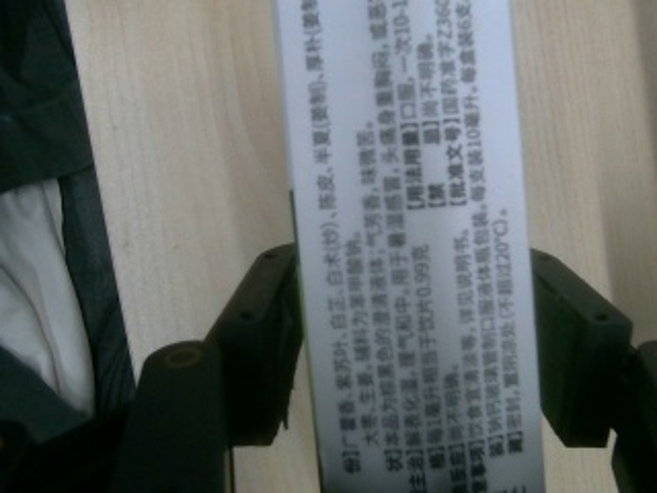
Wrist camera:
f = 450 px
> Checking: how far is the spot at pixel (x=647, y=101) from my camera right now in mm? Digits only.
138
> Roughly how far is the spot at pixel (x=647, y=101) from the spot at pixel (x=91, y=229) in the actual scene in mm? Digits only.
251
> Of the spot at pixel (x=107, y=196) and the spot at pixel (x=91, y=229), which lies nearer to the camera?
spot at pixel (x=107, y=196)
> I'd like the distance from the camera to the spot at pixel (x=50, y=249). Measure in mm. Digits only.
229
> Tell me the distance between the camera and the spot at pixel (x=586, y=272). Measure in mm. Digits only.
143
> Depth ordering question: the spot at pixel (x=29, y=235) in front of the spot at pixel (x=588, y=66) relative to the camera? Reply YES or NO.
NO
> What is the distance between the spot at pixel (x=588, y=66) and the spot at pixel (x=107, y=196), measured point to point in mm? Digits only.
161
